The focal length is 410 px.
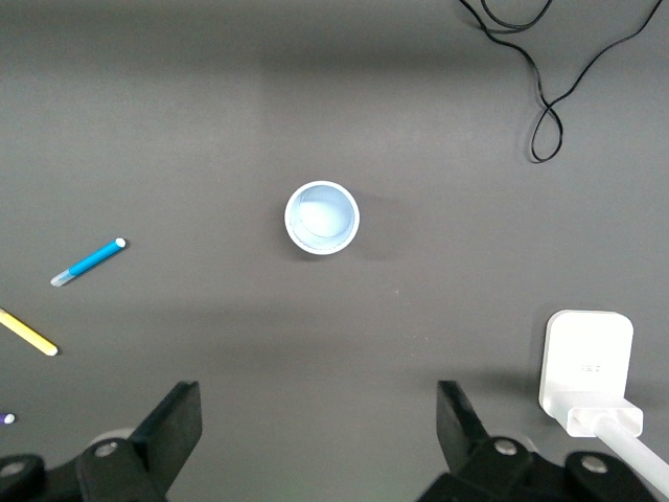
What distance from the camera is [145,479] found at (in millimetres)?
87

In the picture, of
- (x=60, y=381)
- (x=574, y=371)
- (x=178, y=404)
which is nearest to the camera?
(x=178, y=404)

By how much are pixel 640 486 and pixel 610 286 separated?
23.86 inches

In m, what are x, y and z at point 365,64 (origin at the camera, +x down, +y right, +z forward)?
(-0.260, 0.039, 0.556)

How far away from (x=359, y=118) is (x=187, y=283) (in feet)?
1.169

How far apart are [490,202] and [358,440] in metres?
0.428

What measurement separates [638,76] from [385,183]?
0.368 meters

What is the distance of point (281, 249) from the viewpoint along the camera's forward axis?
23.86 inches

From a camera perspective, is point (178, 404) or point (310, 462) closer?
point (178, 404)

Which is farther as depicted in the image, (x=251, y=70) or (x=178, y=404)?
(x=251, y=70)

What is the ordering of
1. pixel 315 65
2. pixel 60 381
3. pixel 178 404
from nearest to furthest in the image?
pixel 178 404 → pixel 315 65 → pixel 60 381

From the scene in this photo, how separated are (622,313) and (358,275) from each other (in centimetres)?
39.8

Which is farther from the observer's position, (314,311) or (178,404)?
(314,311)

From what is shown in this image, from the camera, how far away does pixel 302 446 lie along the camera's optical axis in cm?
66.0

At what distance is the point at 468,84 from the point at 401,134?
0.112m

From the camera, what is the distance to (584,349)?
594mm

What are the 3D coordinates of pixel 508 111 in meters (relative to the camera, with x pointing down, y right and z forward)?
(-0.196, 0.237, 0.558)

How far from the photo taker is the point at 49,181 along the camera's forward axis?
0.606 metres

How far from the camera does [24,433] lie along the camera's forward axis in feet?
2.230

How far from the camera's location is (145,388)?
25.80 inches

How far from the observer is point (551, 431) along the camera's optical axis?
2.083ft

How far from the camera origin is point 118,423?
0.668 m

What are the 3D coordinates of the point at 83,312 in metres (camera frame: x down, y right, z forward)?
(0.095, -0.405, 0.639)
